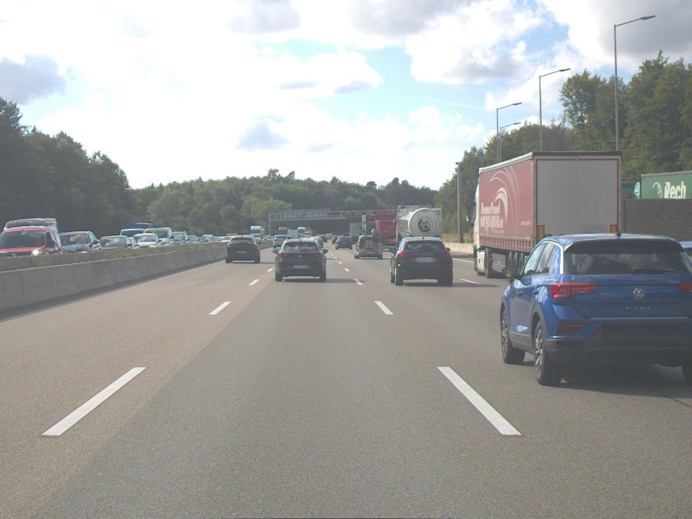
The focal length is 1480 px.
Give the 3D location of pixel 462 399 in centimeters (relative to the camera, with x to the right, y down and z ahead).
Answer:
(109, 129, 1381)

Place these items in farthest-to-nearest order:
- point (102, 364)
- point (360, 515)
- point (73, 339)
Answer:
point (73, 339), point (102, 364), point (360, 515)

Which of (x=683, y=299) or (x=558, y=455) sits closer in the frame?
(x=558, y=455)

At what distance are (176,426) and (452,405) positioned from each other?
8.96 feet

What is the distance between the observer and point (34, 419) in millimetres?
12383

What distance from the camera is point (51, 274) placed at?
114 feet

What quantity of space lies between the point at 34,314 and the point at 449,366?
13.4m

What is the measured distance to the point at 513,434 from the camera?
11.4 metres

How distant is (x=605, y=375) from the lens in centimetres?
1332

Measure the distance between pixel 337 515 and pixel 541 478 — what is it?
190 centimetres

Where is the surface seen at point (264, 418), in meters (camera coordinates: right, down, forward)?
(-0.69, 1.33, 12.46)

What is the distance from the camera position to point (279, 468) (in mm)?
9700

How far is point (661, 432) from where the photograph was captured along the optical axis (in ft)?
38.0

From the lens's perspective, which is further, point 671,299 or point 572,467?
point 671,299

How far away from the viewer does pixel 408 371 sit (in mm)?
16790

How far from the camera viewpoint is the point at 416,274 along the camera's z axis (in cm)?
4458

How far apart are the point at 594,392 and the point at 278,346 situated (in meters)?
7.37

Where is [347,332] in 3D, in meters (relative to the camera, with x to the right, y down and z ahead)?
(0.02, 1.15, 23.51)

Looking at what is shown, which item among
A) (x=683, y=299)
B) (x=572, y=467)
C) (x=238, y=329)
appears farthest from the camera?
(x=238, y=329)

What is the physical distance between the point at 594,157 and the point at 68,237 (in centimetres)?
1780

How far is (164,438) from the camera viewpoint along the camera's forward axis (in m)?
11.3

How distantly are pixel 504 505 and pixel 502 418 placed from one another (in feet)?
13.1

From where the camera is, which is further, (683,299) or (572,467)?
(683,299)
